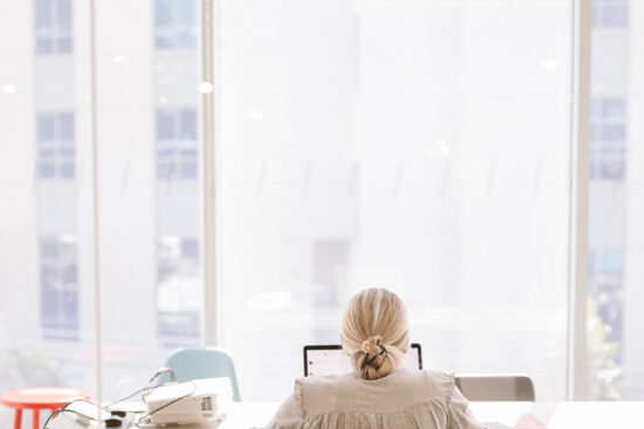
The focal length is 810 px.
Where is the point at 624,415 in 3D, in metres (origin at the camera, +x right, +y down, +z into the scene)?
(0.96, 0.63, 2.46)

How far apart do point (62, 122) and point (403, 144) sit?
4.79 ft

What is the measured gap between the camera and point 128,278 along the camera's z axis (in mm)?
3599

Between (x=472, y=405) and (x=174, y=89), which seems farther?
(x=174, y=89)

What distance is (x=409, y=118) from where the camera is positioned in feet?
11.4

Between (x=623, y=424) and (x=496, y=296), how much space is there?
1.13 metres

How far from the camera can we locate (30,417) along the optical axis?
3.72m

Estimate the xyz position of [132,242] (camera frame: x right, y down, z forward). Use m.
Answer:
(-0.82, 0.13, 3.60)

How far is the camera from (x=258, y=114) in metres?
3.55

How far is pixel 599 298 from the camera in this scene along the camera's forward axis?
3.38m

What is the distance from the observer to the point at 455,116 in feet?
11.3

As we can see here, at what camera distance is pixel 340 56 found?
3.51 meters

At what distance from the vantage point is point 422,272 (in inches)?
137

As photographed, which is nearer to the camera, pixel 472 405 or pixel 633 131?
pixel 472 405

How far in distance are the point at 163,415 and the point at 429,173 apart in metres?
1.63

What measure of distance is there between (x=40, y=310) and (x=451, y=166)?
1.90 m

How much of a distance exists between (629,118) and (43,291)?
8.61ft

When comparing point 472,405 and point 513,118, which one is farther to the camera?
point 513,118

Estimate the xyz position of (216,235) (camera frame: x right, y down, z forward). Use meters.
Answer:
(-0.45, 0.10, 3.55)

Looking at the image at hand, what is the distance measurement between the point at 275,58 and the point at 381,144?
58 cm

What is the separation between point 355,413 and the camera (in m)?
1.78
